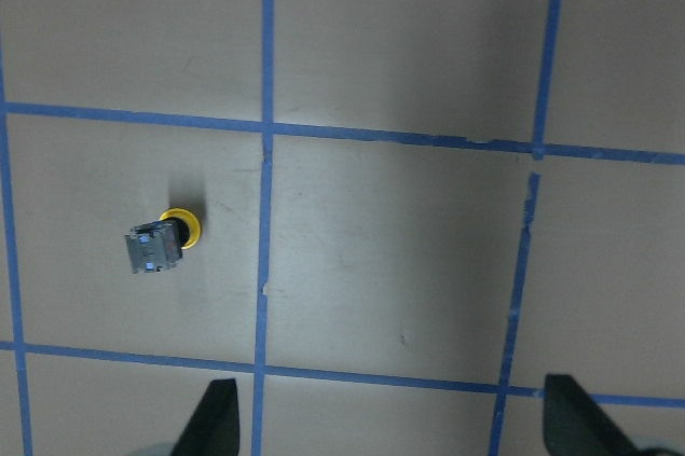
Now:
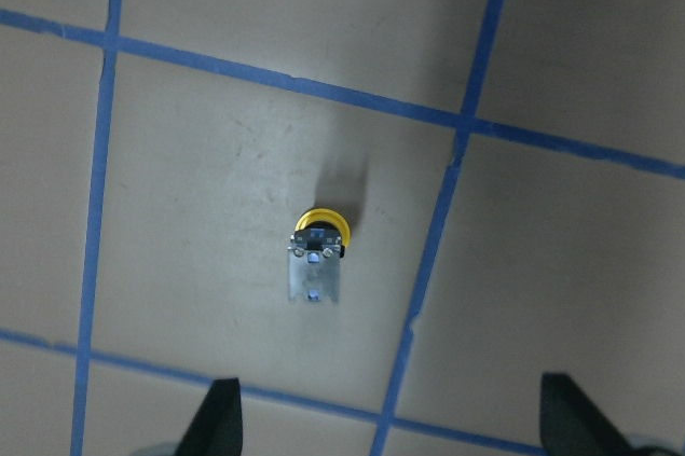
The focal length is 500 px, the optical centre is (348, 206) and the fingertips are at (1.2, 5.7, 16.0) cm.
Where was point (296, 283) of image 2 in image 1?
[135, 259]
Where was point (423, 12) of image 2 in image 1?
[217, 51]
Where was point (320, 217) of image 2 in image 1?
[173, 214]
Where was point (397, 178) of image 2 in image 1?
[227, 177]
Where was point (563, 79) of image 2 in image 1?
[332, 84]
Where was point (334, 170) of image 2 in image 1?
[179, 178]
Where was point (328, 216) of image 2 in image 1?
[179, 213]
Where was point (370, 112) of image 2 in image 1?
[195, 130]
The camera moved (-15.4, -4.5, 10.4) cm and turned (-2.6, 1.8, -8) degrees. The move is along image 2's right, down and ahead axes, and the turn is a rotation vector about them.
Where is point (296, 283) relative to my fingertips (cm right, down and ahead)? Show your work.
Match in image 1: (135, 259)
Lens distortion: small
Without the rotation = (135, 259) rotated by (2.6, -1.8, 8) degrees = (113, 205)
Shift in x = 113 - 296 = -183 px
Pixels from centre = 113 - 348 = -235 px
Depth = (focal length * move right - pixels from centre * move ahead) / shift = (500 * (-15.4) - (-235) * 10.4) / (-183) = (-7700 - (-2444)) / (-183) = -5256 / (-183) = 28.7 cm
Right of the camera = (x - centre x) * depth / focal length = (296 - 348) * 28.7 / 500 = -3.0 cm
Down from the camera = (y - centre y) * depth / focal length = (283 - 206) * 28.7 / 500 = 4.4 cm
From the fingertips = (right, down, depth) - fingertips = (-3.0, 4.4, 28.7) - (1.2, 5.7, 16.0) = (-4.2, -1.3, 12.7) cm
Between the fingers? no
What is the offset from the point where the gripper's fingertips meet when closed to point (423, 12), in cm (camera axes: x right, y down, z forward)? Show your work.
Match in image 1: (217, 51)
Lens distortion: small
Without the rotation = (217, 51) rotated by (2.6, -1.8, 8) degrees = (223, 6)
Shift in x = 223 - 423 = -200 px
Pixels from centre = 223 - 348 = -125 px
Depth = (focal length * move right - pixels from centre * move ahead) / shift = (500 * (-15.4) - (-125) * 10.4) / (-200) = (-7700 - (-1300)) / (-200) = -6400 / (-200) = 32.0 cm
Right of the camera = (x - centre x) * depth / focal length = (423 - 348) * 32.0 / 500 = 4.8 cm
Down from the camera = (y - centre y) * depth / focal length = (12 - 206) * 32.0 / 500 = -12.4 cm
From the fingertips = (right, down, depth) - fingertips = (4.8, -12.4, 32.0) - (1.2, 5.7, 16.0) = (3.6, -18.1, 16.0) cm
Between the fingers? no
